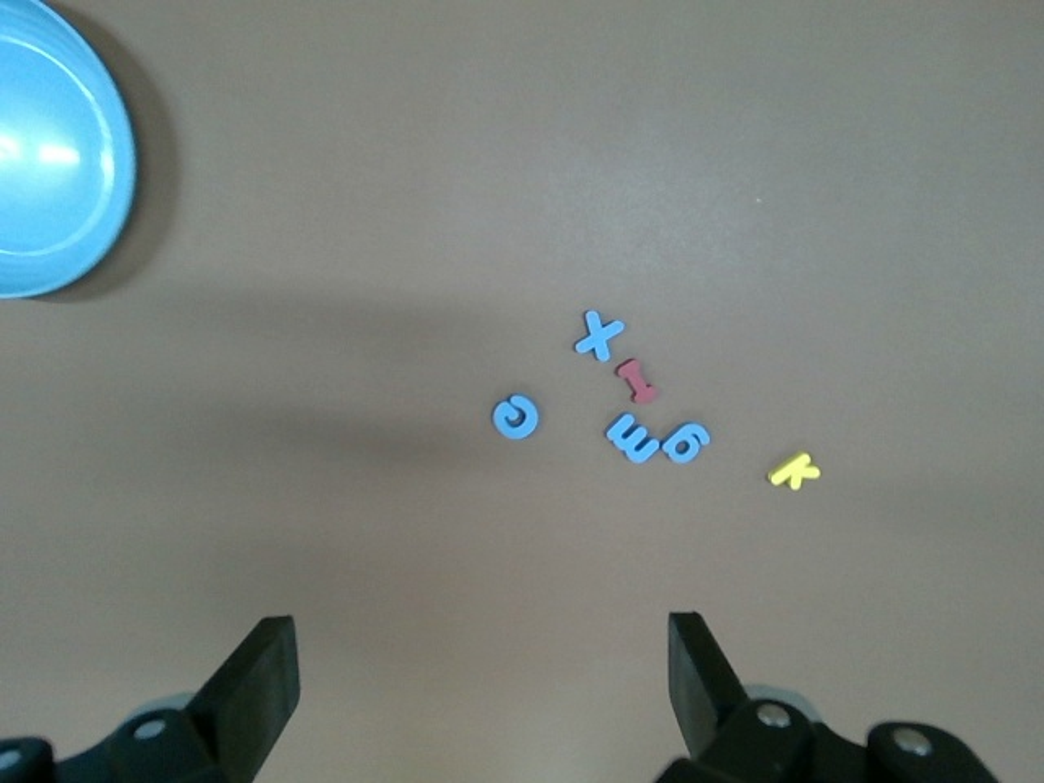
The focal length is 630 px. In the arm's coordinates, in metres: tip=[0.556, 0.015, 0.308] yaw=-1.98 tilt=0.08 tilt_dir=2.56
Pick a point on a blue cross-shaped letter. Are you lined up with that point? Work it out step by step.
Blue cross-shaped letter: at (599, 333)
Where the gripper would land: (512, 393)
Offset right in the picture ~ 0.063 m
Offset up in the picture ~ 0.043 m
Picture right, in the arm's axes = (cos(yaw), sin(yaw)) = (cos(-1.98), sin(-1.98)) = (-0.398, -0.917)
Picture up, in the arm's axes = (-sin(yaw), cos(yaw)) = (0.917, -0.398)
Move = offset right * picture right + offset up * picture up = 0.063 * (-0.398, -0.917) + 0.043 * (0.917, -0.398) = (0.014, -0.075) m
Target = tip + move = (0.556, 0.015) + (0.014, -0.075) = (0.570, -0.060) m
Distance to move = sqrt(0.014**2 + (-0.075)**2) = 0.076 m
Lined up (within 0.02 m)? 0.076 >= 0.02, so no
